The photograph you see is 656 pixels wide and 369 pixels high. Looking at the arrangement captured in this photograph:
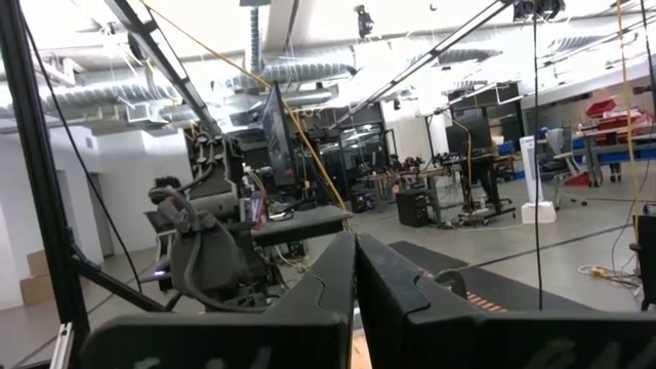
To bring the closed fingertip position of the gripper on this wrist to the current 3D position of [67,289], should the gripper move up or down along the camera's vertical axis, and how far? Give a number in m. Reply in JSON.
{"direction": "down", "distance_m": 0.170}

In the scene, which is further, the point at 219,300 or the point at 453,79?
the point at 453,79

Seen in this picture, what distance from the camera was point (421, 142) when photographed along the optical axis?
5277 millimetres

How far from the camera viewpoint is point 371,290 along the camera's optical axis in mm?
79

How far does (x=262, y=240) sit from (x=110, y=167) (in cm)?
485.3

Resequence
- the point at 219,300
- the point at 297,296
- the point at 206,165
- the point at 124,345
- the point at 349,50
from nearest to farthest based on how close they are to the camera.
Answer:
1. the point at 124,345
2. the point at 297,296
3. the point at 219,300
4. the point at 206,165
5. the point at 349,50

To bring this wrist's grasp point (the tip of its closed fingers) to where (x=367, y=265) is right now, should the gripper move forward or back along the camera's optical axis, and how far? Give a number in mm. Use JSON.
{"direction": "back", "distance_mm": 26}

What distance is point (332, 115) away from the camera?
17.215ft

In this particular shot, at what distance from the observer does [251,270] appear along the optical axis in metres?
0.796

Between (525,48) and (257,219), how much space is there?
516.8 cm

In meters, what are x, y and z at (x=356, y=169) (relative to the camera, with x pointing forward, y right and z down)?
(5.402, 0.506, -0.272)

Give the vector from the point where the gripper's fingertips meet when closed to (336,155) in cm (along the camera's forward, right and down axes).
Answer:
(522.1, 17.6, -51.7)

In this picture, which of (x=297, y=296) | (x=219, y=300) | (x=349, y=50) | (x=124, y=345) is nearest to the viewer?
(x=124, y=345)

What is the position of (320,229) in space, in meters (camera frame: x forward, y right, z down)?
(1.213, -0.018, 0.157)

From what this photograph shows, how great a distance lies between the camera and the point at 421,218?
4466mm

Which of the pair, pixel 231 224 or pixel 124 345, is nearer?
pixel 124 345

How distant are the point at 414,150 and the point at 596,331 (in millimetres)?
5477

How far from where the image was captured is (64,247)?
0.604 m

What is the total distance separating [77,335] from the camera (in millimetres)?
628

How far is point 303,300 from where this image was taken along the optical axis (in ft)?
0.204

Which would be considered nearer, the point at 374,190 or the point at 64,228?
the point at 64,228

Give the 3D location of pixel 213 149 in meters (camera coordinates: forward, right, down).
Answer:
(0.534, -0.180, -0.060)

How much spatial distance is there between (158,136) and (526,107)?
5.670m

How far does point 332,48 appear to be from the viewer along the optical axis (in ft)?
14.022

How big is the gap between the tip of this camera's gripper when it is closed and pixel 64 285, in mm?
705

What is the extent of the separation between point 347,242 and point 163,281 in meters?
1.142

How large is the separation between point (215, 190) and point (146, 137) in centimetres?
525.5
